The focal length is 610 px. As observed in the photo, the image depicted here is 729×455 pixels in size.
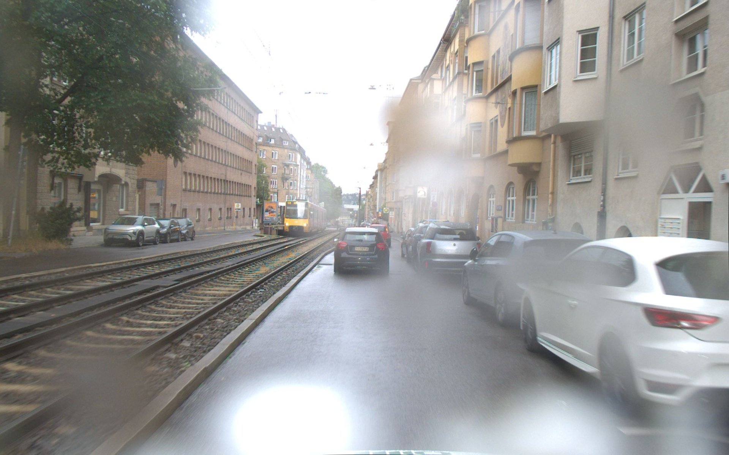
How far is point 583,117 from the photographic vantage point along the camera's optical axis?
1735 cm

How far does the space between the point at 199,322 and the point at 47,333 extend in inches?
84.5

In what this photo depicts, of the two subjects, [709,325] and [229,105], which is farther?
[229,105]

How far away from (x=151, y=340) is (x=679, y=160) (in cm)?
1113

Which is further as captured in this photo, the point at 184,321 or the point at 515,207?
the point at 515,207

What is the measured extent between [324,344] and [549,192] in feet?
52.4

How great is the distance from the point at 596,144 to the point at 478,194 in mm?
18711

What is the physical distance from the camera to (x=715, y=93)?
11.9 meters

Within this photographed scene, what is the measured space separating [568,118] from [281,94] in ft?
30.3

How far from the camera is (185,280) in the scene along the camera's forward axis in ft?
51.4

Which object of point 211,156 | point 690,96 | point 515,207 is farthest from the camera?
point 211,156

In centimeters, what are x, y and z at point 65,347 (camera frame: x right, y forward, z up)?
(-378, 762, -146)

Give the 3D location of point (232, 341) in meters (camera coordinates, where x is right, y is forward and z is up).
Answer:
(-1.70, 7.56, -1.38)

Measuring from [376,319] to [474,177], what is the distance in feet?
86.1

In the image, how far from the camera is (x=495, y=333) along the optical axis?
878cm

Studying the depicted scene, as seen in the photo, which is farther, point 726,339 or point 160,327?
point 160,327

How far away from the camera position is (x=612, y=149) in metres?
16.5

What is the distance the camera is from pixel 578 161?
19895 mm

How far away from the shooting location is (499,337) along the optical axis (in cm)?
847

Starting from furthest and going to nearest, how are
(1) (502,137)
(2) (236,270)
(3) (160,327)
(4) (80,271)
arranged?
(1) (502,137), (2) (236,270), (4) (80,271), (3) (160,327)

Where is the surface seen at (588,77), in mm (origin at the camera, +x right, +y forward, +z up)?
(6125, 17232, 3912)

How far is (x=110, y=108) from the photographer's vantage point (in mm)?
21773

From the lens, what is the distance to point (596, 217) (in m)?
17.6
